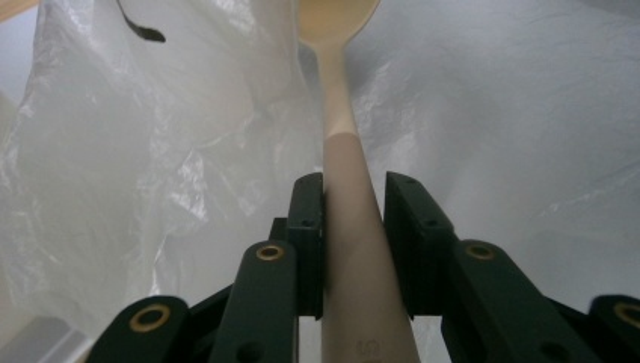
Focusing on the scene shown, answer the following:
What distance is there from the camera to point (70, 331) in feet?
0.512

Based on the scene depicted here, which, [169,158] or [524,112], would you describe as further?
[524,112]

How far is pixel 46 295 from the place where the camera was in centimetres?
15.4

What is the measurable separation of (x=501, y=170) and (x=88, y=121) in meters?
0.271

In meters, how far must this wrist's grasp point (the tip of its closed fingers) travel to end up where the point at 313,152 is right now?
0.085

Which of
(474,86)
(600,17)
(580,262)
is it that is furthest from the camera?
(600,17)

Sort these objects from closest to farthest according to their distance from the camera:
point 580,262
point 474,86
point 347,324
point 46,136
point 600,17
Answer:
point 347,324, point 580,262, point 46,136, point 474,86, point 600,17

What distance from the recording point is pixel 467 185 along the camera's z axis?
198 millimetres

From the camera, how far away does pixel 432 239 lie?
7.2cm

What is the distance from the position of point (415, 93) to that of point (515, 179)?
0.088 meters

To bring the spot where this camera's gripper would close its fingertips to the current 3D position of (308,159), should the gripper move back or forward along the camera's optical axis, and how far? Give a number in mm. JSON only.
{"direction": "forward", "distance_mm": 81}

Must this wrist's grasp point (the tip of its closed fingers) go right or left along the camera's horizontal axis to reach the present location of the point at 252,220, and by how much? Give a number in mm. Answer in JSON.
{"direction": "left", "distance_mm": 48}

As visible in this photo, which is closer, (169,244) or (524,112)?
(169,244)

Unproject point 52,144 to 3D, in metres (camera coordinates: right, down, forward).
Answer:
(-0.169, -0.023, 0.206)

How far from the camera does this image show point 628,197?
0.640 ft

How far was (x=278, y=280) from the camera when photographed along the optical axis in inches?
2.45

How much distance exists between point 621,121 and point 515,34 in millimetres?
104

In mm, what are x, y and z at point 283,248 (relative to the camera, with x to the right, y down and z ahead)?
(-8, 15, 72)

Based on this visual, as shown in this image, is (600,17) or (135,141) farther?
(600,17)

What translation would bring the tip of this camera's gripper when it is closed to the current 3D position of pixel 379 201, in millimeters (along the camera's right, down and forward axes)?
(25, 6, 80)

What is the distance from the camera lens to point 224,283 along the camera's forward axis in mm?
168

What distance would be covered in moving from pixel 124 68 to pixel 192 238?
0.151 meters

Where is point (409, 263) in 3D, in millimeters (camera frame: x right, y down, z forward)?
(22, 20, 77)

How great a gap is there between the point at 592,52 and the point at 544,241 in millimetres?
183

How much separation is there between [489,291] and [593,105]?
0.251 meters

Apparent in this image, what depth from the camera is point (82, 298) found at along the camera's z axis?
0.538 ft

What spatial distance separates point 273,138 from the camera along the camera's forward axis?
201 millimetres
